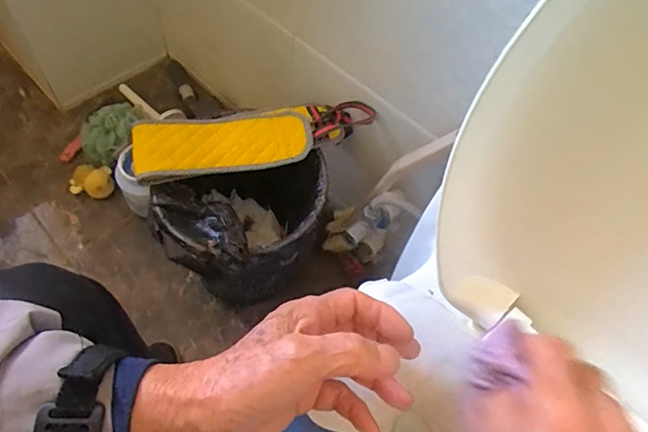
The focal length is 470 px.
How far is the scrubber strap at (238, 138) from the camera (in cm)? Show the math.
Opposite edges: (130, 143), (375, 118)
Physical size ≈ 35.6 cm
Size in the image = √((375 − 130)² + (143 − 118)²) = 246 px
Distance = focal length × physical size ÷ size in the image = 470 × 35.6 ÷ 246 = 68.0 cm
